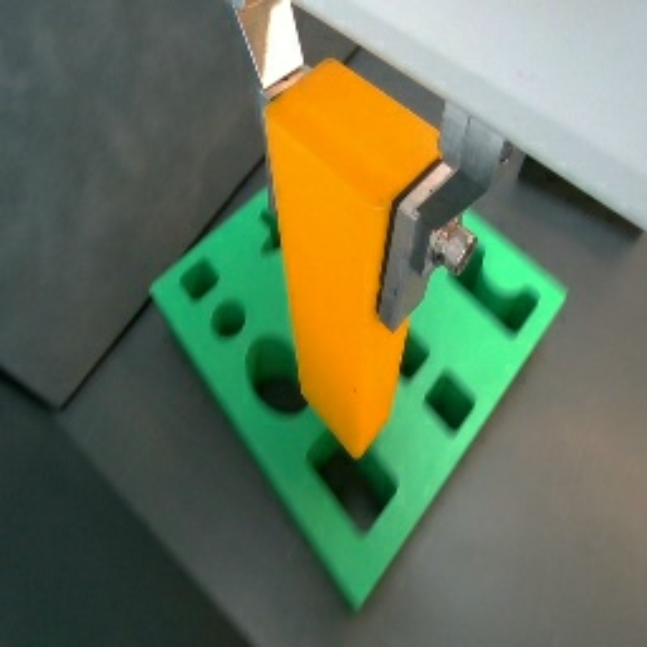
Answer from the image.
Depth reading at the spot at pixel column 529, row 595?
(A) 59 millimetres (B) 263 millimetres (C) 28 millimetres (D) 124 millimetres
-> (B)
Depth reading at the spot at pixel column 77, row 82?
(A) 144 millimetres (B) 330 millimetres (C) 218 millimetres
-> (B)
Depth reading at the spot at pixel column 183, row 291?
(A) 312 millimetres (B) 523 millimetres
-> (A)
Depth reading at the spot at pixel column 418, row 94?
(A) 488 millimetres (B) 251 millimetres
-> (A)
